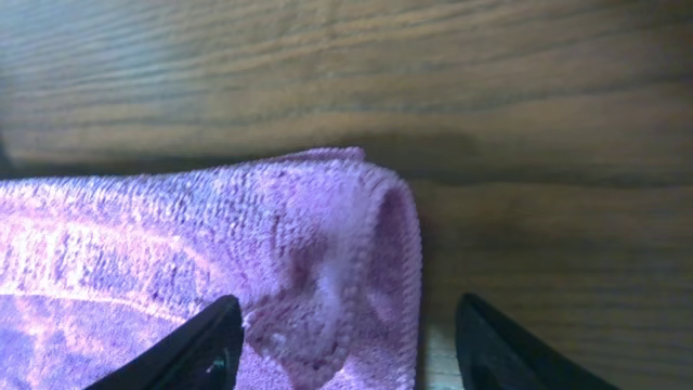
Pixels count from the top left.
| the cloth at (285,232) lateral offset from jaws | Left 1.7 centimeters. |
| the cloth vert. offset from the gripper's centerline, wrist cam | Up 1.8 centimeters. |
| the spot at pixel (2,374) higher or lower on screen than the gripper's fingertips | Lower. |
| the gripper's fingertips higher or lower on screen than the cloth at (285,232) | Lower. |
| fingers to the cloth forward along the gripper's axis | 1.7 centimeters. |
